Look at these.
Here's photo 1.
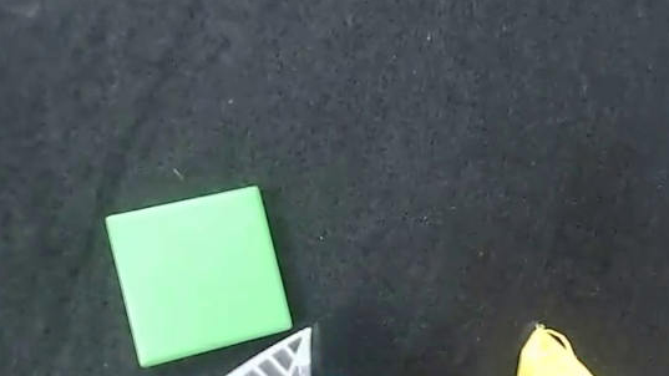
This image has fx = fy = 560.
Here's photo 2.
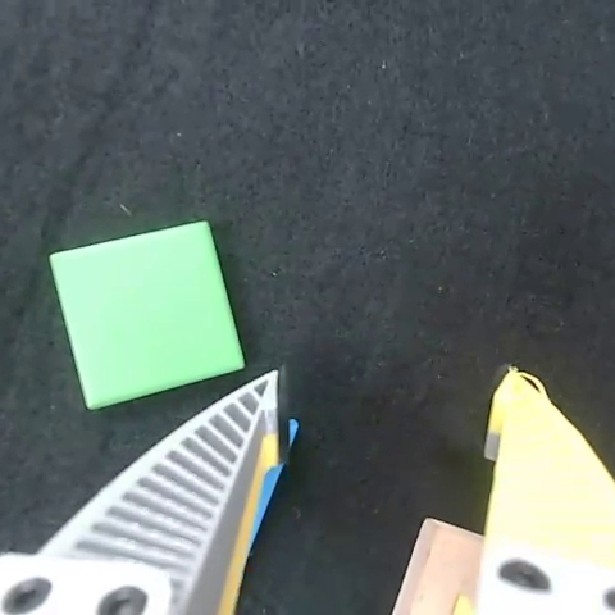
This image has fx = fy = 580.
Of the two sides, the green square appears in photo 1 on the left.
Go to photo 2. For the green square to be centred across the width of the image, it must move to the right.
